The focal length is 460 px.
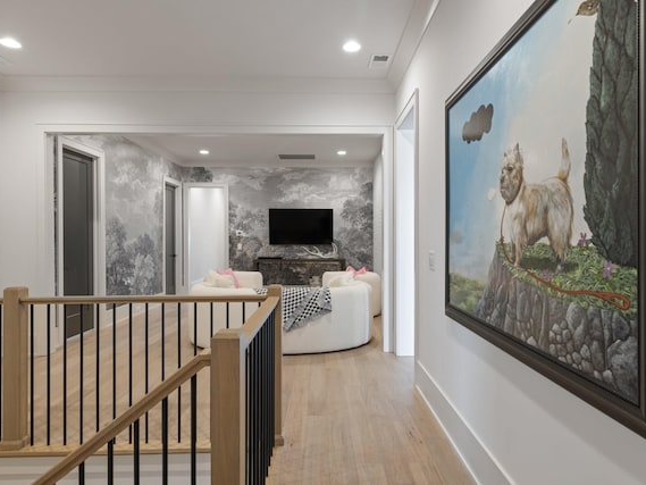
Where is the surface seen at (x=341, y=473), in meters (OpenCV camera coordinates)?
(0.09, 1.17, 2.34)

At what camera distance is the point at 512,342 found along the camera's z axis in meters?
1.72

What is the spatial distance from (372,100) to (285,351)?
2.65m

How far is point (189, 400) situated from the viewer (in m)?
3.38

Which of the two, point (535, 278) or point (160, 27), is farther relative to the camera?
point (160, 27)

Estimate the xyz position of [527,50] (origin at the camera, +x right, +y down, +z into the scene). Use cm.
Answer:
(70, -66, 158)

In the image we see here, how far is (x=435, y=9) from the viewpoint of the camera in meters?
2.90

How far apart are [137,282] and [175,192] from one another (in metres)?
2.27

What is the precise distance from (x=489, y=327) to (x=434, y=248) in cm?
109

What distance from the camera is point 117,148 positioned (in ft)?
19.8

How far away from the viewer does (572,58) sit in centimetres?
130

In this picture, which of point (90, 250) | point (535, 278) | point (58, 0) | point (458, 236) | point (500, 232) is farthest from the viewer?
point (90, 250)

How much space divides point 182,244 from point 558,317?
7669mm

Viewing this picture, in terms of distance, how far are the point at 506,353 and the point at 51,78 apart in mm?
4765

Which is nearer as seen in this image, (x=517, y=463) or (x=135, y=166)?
(x=517, y=463)

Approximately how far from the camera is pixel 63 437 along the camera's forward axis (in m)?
2.82

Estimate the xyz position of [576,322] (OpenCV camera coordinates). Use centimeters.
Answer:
(72, 23, 130)

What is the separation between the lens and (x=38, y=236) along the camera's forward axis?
15.0ft

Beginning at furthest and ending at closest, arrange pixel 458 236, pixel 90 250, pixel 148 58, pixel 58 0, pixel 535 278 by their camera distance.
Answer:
1. pixel 90 250
2. pixel 148 58
3. pixel 58 0
4. pixel 458 236
5. pixel 535 278

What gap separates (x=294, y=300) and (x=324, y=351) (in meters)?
0.59

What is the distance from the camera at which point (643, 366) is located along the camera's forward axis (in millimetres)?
1015

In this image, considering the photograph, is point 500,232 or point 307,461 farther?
point 307,461

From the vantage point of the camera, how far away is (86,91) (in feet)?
15.1
